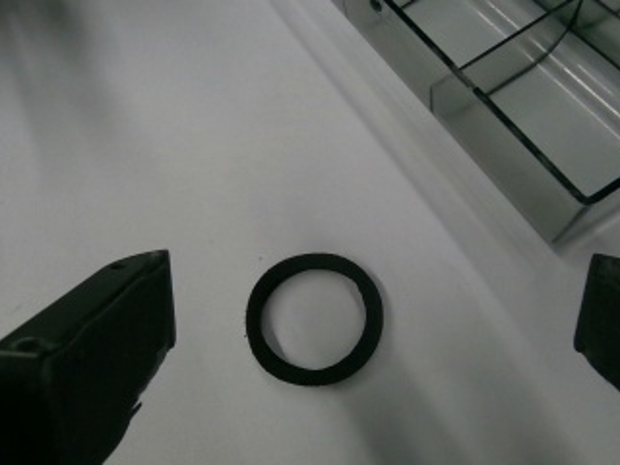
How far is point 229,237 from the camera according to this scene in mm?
167

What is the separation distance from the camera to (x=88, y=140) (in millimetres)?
205

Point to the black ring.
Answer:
(314, 318)

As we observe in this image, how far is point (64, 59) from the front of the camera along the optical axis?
0.23 meters

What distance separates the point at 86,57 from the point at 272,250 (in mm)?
158

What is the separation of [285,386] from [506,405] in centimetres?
7.0

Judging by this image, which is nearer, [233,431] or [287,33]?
[233,431]

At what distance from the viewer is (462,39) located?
17.0 centimetres

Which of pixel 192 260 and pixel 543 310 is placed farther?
pixel 192 260

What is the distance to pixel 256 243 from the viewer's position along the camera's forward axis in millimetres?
163

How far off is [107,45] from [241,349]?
179mm

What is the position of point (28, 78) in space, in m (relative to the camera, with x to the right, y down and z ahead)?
(-0.152, -0.083, 0.233)

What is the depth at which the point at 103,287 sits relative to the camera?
0.07 m

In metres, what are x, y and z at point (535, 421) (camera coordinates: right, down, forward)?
(0.066, 0.055, 0.119)

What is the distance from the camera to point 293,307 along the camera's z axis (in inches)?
5.94

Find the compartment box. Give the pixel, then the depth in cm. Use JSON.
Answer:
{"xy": [541, 117], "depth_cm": 14.9}

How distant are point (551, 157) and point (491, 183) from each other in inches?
0.87

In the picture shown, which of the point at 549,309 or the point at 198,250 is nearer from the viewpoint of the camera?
the point at 549,309

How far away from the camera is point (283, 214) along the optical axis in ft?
0.54
